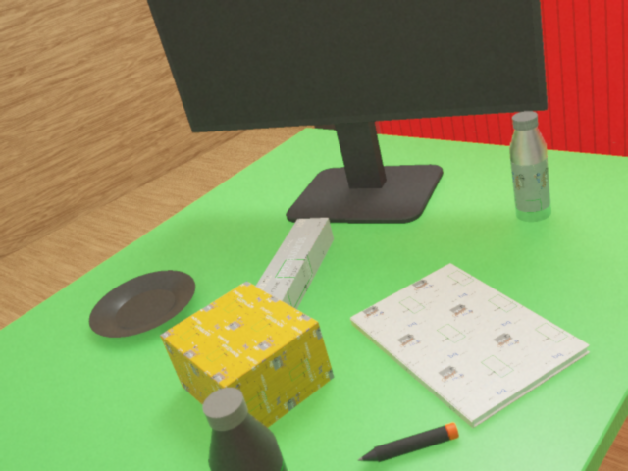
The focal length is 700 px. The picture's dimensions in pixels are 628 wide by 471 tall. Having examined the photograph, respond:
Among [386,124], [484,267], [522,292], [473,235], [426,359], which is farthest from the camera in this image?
[386,124]

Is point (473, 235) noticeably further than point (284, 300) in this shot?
Yes

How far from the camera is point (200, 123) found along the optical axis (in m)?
1.140

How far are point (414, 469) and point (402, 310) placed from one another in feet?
0.727

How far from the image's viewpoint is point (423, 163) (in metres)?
1.146

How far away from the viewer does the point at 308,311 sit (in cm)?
86.4

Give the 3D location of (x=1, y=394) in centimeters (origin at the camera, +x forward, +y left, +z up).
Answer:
(86.5, 38.7, -19.8)

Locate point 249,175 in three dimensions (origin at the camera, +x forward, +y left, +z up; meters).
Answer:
(1.273, 0.117, 0.110)

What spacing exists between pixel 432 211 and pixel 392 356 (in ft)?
1.035

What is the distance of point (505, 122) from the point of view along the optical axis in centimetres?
139.3

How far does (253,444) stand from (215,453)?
2.9 centimetres

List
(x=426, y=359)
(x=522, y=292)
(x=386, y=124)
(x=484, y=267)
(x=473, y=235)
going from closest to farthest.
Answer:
(x=426, y=359) → (x=522, y=292) → (x=484, y=267) → (x=473, y=235) → (x=386, y=124)

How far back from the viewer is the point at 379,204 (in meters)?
1.039

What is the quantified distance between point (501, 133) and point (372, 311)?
2.409 ft

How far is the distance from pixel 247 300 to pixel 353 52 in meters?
0.399

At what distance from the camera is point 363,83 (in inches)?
38.84

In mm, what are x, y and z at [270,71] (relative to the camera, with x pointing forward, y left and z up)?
(1035, 65, 244)

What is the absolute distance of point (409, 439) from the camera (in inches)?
24.91

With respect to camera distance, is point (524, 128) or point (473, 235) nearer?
point (524, 128)

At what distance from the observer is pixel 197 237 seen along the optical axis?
110.6 cm

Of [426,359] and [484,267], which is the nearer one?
[426,359]

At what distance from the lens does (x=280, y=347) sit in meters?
0.689

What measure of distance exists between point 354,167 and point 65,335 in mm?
486
